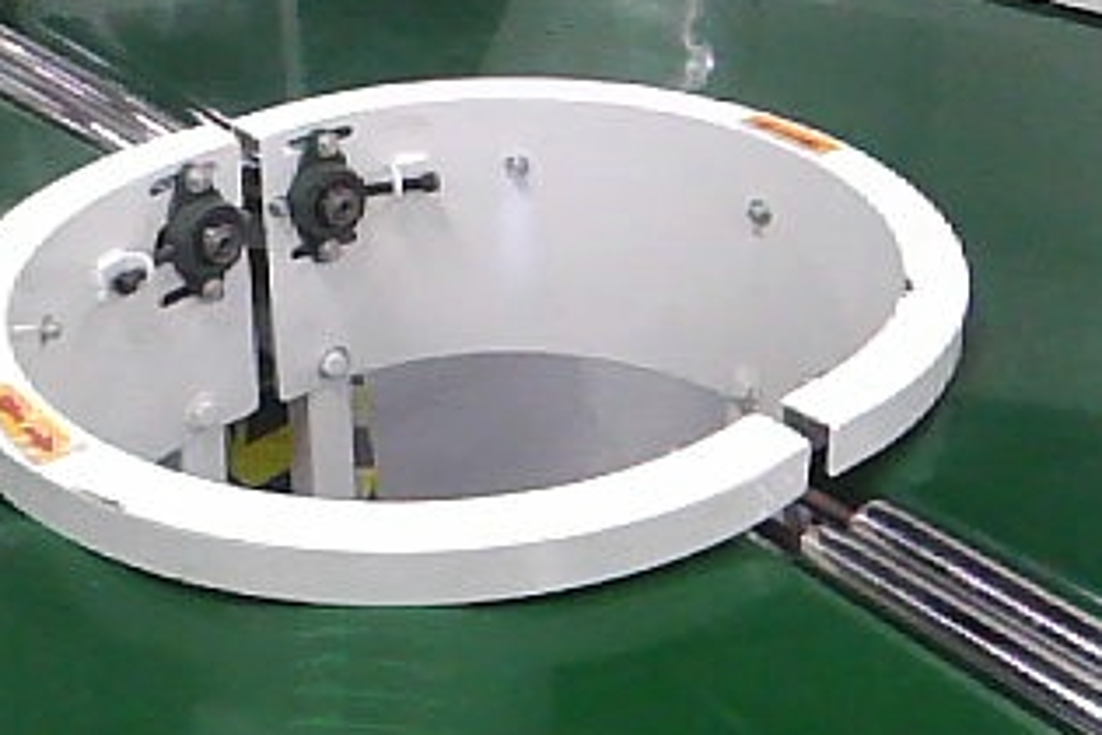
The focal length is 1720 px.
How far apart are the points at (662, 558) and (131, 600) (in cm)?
26.0
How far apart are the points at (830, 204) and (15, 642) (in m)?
0.643
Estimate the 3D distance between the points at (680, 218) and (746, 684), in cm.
59.2
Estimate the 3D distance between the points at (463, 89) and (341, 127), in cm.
10.5
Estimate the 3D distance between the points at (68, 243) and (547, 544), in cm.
46.2
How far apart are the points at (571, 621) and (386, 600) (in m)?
0.090
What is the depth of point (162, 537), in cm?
83.4
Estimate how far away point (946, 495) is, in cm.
92.4
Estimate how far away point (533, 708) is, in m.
0.768
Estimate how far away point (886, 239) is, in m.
1.136
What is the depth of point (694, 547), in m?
0.849
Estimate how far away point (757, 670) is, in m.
0.794
